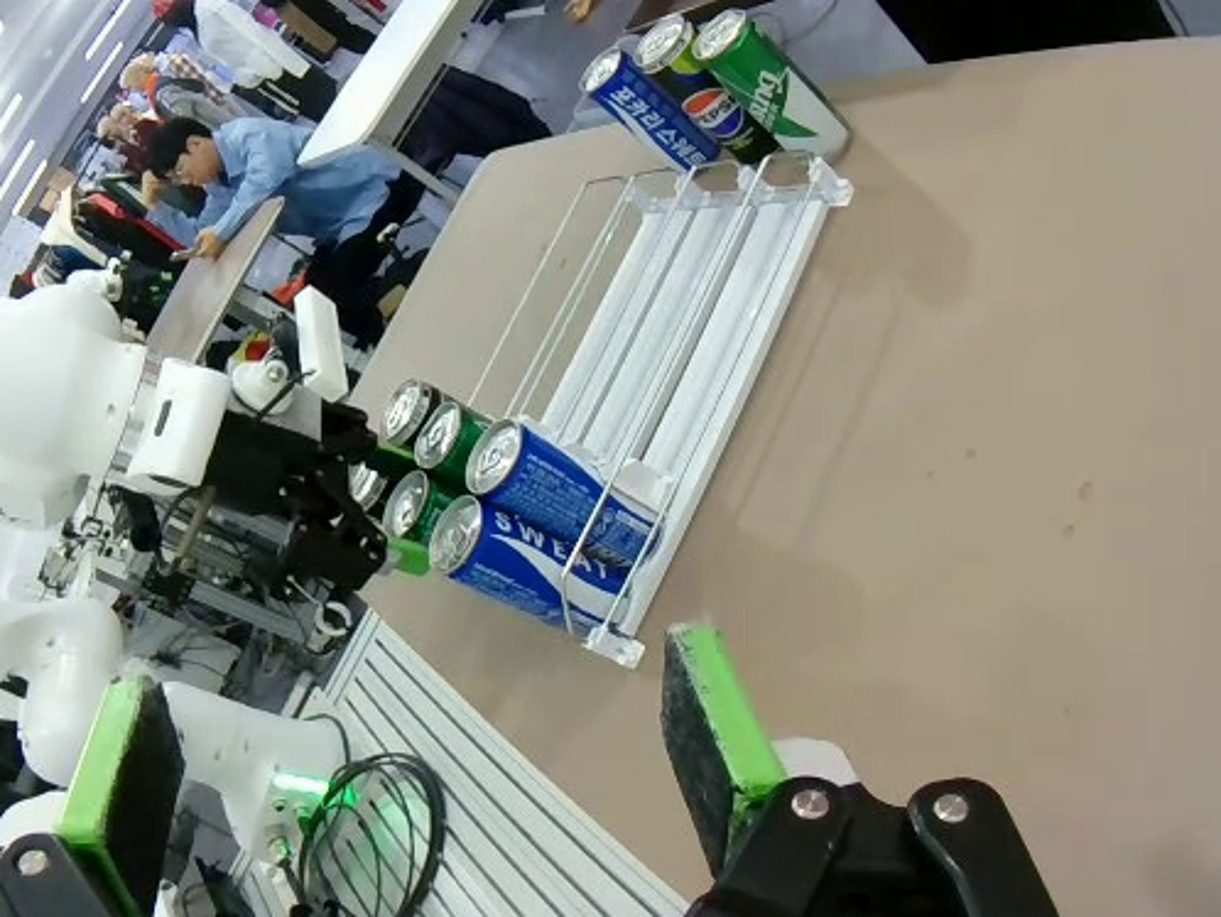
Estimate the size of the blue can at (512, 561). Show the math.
Actual size ≈ 12.6 cm
Edge pixels: (438, 525), (610, 608)
Size in the image = √((610 − 438)² + (608 − 525)²) = 191 px
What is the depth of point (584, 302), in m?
0.832
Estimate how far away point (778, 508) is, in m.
0.533
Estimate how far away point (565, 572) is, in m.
0.553
